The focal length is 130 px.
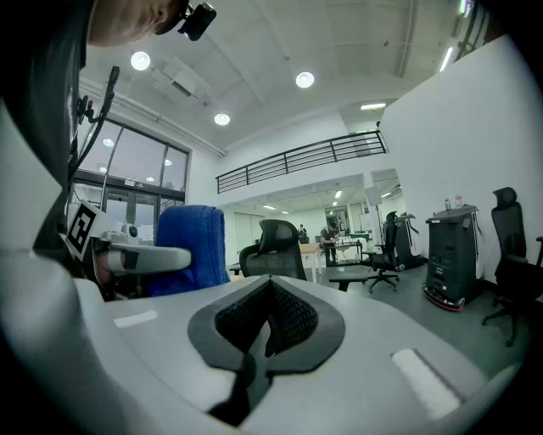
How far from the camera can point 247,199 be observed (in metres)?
4.51

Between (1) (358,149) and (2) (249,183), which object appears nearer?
(1) (358,149)

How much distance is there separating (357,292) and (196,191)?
533.5cm

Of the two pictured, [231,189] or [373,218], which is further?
[231,189]

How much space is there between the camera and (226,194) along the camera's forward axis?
488.9 cm

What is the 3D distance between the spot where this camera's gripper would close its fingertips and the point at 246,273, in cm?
47.3

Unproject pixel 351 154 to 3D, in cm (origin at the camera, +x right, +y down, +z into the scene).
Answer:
(232.7, -169.2, 320.8)

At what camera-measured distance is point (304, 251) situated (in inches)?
82.84

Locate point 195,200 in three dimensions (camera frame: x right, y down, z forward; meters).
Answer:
(-2.767, -0.404, 4.224)

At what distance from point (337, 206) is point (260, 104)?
20.946ft

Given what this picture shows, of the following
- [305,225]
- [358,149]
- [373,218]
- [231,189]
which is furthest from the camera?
[305,225]

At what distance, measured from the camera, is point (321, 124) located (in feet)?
12.01

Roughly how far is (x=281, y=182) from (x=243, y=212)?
11.116ft

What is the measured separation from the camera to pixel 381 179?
3.49 meters

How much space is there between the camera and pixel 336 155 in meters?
3.37

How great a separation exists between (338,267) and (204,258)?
11.970 feet

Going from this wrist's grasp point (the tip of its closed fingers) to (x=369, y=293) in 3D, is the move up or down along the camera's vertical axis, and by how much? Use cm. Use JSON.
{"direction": "down", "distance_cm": 119.3}

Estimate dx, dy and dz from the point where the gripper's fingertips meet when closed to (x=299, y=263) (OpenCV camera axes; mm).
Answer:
(190, 298, 719)

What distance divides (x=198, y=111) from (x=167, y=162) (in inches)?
83.22

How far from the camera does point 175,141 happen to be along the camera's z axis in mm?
3530

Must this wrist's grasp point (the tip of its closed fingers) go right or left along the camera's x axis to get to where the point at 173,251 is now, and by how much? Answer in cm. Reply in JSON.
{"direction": "left", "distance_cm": 9.2}

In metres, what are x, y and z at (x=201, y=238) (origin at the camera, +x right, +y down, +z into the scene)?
(-0.080, 0.030, 0.132)

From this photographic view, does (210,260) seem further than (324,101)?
No

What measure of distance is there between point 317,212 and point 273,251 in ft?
21.50

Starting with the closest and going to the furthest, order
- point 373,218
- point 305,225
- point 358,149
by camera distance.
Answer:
point 373,218 → point 358,149 → point 305,225

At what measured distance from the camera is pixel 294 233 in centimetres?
80.2

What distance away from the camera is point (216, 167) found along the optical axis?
5.29 meters
